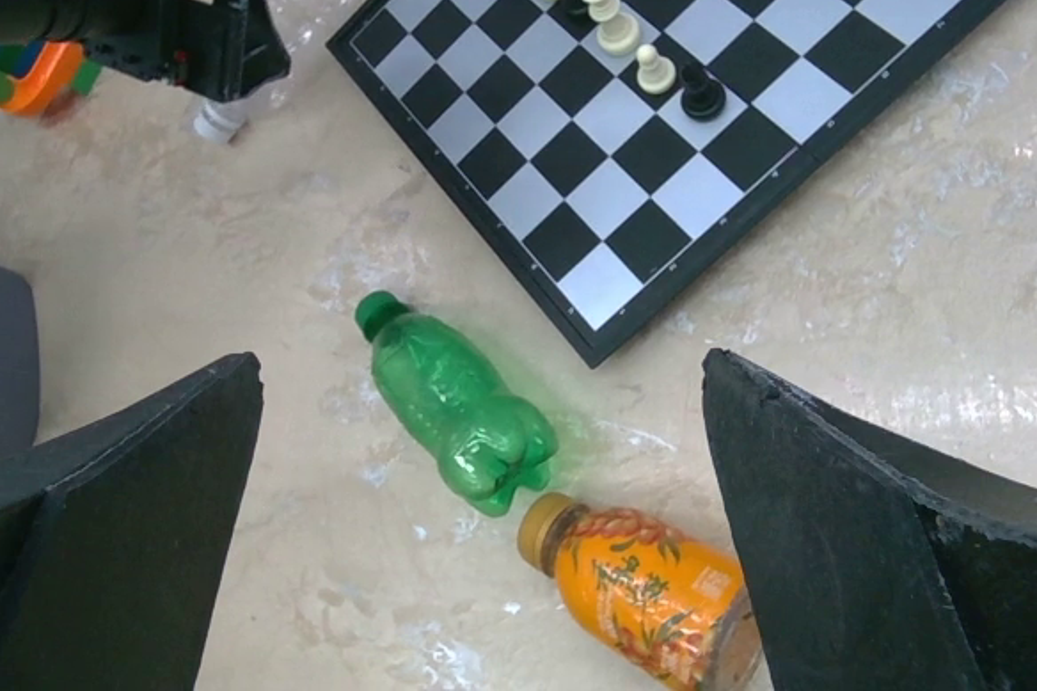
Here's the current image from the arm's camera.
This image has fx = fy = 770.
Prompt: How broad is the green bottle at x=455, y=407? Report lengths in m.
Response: 0.058 m

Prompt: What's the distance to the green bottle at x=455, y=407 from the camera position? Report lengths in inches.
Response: 15.8 in

